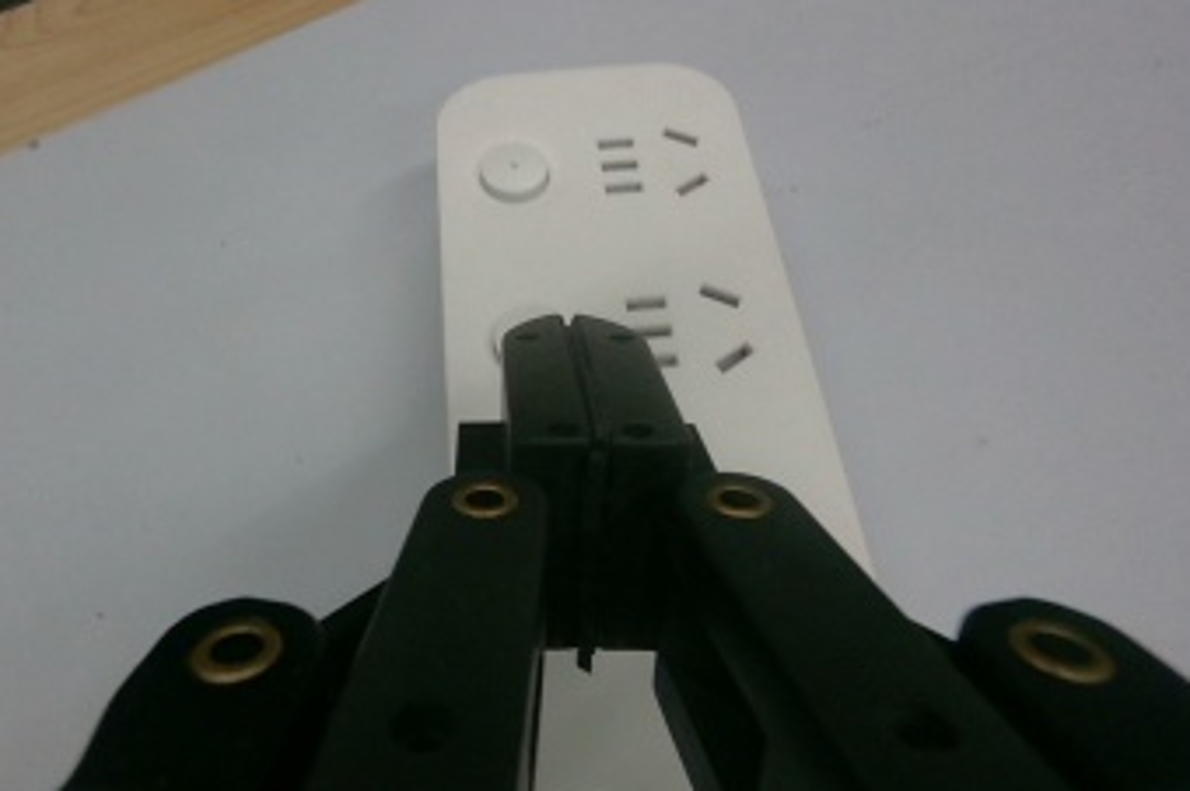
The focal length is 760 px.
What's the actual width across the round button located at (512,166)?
Around 0.015 meters, I'd say.
